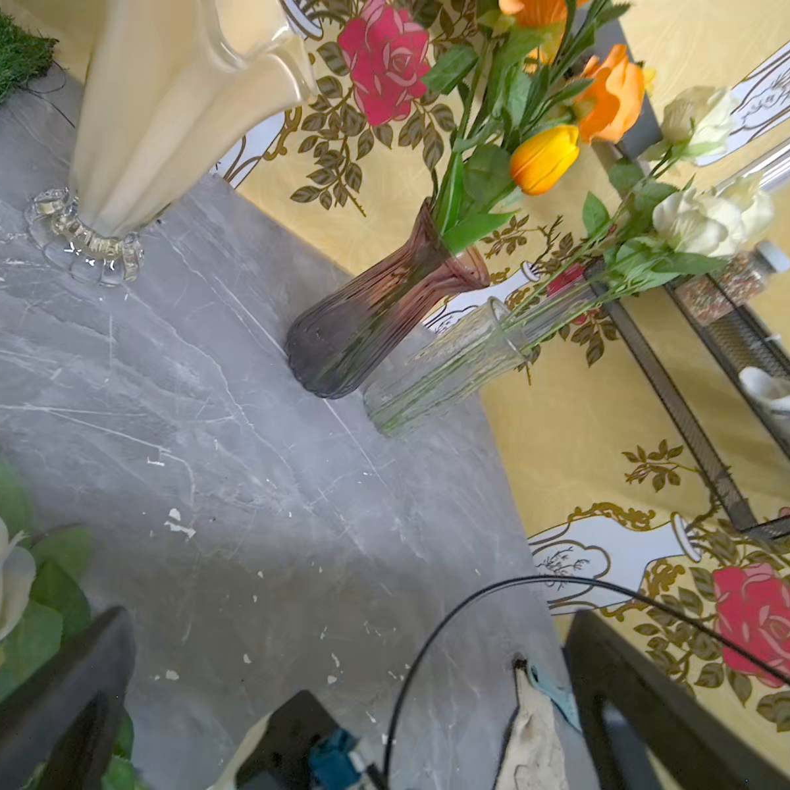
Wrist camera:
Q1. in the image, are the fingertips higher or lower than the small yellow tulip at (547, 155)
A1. Lower.

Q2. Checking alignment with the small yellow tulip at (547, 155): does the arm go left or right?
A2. Right.

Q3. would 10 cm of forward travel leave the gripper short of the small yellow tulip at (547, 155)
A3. Yes.

